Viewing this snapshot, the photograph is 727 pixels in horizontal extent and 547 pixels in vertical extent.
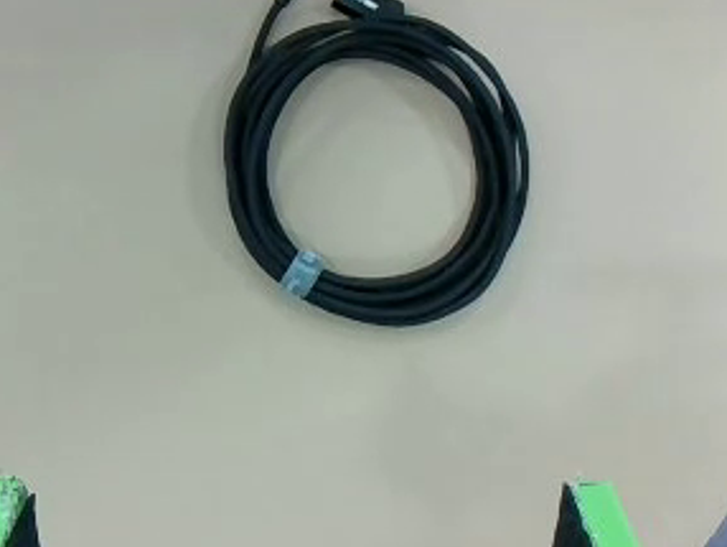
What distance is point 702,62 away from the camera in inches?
18.00

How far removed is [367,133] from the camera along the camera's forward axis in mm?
412

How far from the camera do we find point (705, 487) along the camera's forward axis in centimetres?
42.3

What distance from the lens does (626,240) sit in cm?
43.2

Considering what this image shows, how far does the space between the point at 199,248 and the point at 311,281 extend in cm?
5.1

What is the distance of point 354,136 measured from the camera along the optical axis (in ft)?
1.347

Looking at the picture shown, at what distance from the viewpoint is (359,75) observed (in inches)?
16.35

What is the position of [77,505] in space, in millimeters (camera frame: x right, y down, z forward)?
(-117, 97, 364)

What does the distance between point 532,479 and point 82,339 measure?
0.676 feet

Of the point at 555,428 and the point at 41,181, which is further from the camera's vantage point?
the point at 555,428

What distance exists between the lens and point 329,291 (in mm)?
384

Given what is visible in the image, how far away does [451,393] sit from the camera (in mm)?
403

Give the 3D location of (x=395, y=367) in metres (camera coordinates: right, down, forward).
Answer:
(0.014, 0.040, 0.400)

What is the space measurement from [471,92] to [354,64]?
5.5 centimetres

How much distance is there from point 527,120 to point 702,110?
0.332 ft
